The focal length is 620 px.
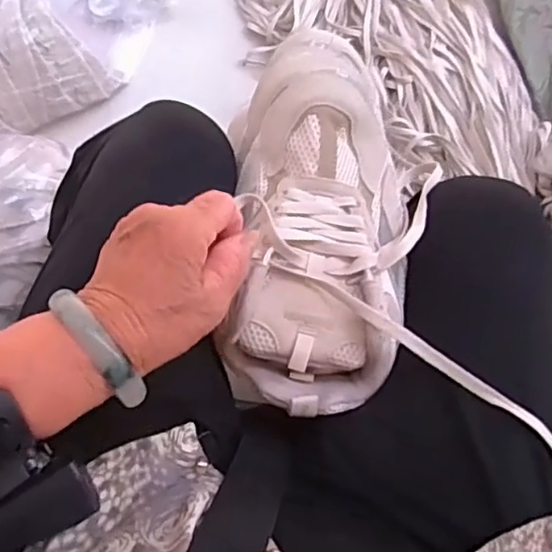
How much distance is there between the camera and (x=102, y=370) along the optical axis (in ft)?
0.917

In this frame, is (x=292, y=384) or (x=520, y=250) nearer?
(x=292, y=384)

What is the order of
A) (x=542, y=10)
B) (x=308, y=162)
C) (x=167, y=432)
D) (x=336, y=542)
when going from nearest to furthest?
(x=336, y=542), (x=167, y=432), (x=308, y=162), (x=542, y=10)

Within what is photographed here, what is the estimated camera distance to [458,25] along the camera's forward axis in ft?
2.653

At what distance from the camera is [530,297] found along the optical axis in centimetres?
46.7

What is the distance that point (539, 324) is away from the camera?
1.502 feet

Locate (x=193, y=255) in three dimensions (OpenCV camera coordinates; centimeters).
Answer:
(-4.0, -1.0, 29.8)

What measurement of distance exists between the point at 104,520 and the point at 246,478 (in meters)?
0.079

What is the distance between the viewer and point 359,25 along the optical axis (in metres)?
0.815

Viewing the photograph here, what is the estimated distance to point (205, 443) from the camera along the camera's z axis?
0.374 m

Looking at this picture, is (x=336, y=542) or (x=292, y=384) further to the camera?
(x=292, y=384)

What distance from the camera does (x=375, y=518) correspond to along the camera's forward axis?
1.150 ft

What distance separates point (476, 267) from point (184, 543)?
32.2 centimetres

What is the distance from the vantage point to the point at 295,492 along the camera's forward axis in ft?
1.165

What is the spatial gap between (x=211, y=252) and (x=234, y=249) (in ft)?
0.044

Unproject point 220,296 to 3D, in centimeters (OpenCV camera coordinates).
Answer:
(-2.8, 1.0, 31.4)

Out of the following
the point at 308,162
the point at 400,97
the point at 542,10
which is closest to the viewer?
the point at 308,162

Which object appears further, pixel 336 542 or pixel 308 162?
pixel 308 162

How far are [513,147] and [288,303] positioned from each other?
1.825ft

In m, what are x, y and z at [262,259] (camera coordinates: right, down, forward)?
(-0.009, -0.011, 0.376)

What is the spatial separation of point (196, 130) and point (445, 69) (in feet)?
1.594

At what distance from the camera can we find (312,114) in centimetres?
39.8

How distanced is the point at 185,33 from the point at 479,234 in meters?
0.557
